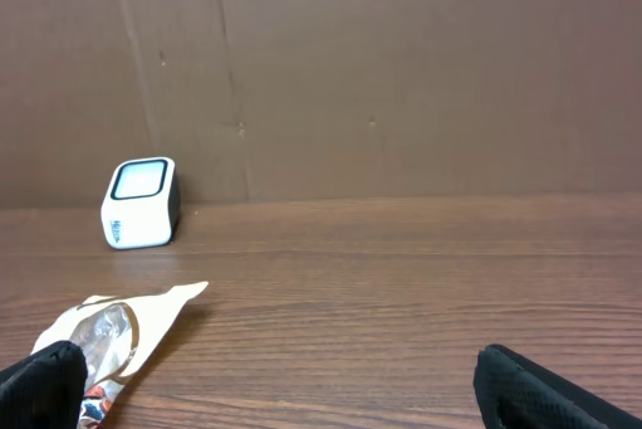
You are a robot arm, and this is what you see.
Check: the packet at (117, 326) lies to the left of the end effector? Yep
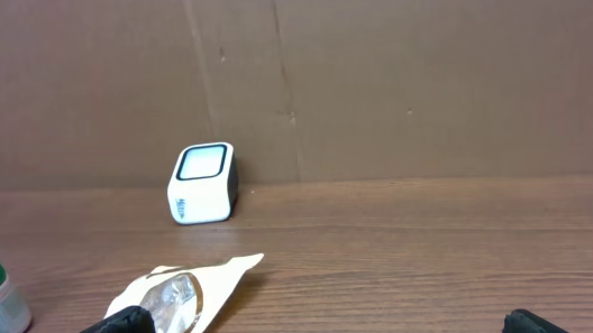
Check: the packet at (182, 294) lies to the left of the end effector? Yep
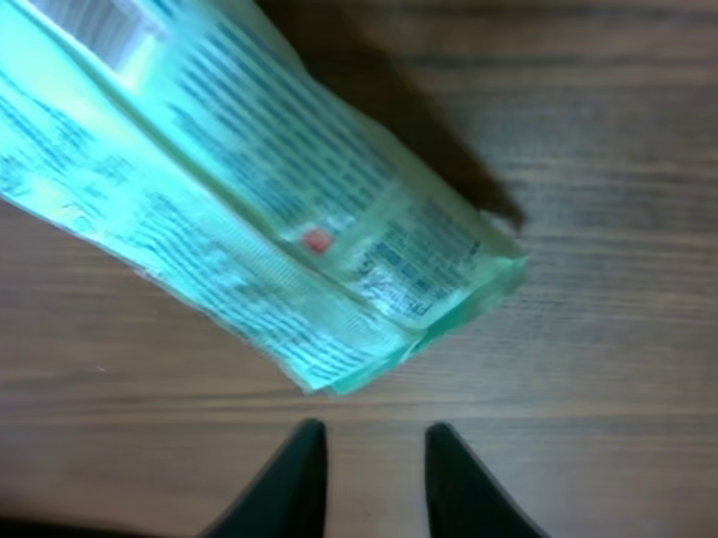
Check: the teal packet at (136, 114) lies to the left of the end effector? Yep
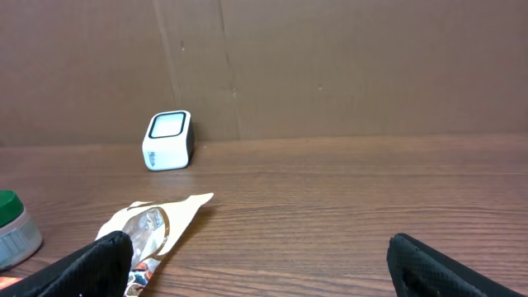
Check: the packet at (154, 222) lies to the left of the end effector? Yep
